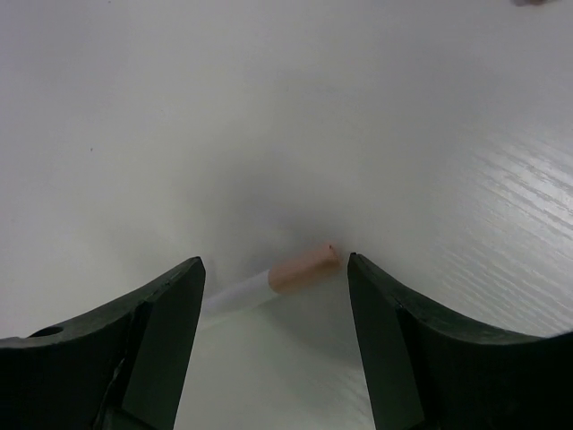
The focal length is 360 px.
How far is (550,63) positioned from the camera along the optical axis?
0.13 metres

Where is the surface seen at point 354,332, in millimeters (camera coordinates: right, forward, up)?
(28, 151, -49)

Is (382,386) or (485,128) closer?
(382,386)

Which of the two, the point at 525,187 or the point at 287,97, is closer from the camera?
the point at 525,187

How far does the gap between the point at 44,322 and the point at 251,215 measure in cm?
15.6

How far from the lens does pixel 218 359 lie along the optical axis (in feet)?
0.57

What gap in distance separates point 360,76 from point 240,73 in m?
0.06

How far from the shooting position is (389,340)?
9.0cm

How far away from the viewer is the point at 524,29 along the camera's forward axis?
13.0cm

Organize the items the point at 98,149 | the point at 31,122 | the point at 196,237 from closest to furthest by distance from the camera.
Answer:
the point at 196,237 < the point at 98,149 < the point at 31,122

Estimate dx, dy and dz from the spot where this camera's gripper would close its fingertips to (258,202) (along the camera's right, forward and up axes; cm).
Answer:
(-0.9, 1.7, 2.6)

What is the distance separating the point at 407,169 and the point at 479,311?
0.06 metres

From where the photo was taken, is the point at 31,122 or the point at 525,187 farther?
the point at 31,122

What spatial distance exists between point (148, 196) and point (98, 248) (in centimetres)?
4.5

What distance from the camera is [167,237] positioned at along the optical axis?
0.602 ft

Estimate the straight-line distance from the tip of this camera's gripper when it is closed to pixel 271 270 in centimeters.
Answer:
1.1

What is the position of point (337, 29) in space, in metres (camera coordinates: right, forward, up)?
(0.021, 0.154, 0.082)

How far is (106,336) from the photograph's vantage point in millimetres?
71

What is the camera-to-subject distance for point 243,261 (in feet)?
0.55

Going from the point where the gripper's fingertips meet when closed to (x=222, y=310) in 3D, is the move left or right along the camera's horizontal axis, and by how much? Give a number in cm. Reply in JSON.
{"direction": "left", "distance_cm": 2.7}

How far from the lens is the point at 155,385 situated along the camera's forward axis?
0.10 meters

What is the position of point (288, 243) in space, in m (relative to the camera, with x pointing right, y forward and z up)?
(0.000, 0.160, -0.012)

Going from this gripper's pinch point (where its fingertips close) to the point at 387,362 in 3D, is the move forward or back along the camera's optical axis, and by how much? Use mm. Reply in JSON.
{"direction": "back", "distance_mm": 56}

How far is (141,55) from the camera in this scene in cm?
19.1

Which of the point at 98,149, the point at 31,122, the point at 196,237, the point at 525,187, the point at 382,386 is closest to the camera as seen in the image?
the point at 382,386

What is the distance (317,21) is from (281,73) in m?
0.03

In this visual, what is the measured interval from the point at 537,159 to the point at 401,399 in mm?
102
